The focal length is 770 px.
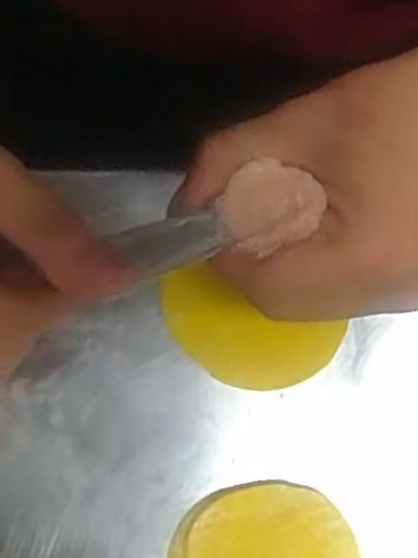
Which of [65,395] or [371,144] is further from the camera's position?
[65,395]

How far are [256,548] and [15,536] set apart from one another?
0.105 meters

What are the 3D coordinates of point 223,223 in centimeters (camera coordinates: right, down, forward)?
(0.5, -1.9, 25.7)

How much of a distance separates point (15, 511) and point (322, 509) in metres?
0.133

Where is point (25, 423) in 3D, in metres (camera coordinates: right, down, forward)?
(-0.081, 0.064, 0.358)

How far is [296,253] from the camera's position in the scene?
9.31 inches

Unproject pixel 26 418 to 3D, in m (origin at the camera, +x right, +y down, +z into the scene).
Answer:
(-0.081, 0.061, 0.359)

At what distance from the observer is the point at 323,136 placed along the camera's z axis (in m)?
0.251

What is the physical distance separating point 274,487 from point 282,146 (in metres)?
0.152

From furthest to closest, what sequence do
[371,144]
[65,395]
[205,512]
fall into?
[65,395] → [205,512] → [371,144]

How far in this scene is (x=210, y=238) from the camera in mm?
257

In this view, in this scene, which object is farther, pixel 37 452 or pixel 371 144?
pixel 37 452

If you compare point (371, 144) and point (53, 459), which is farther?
point (53, 459)

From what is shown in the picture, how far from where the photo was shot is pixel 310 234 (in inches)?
9.49

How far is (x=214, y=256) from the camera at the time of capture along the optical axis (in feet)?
0.840

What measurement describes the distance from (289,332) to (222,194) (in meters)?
0.097

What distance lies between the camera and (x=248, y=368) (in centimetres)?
33.5

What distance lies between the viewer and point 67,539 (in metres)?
0.351

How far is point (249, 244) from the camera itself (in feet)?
0.824

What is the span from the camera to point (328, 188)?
0.791 ft

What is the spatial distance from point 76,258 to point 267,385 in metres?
0.117

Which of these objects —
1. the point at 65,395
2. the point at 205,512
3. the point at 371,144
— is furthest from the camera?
the point at 65,395

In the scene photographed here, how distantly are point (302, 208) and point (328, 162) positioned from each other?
18 mm
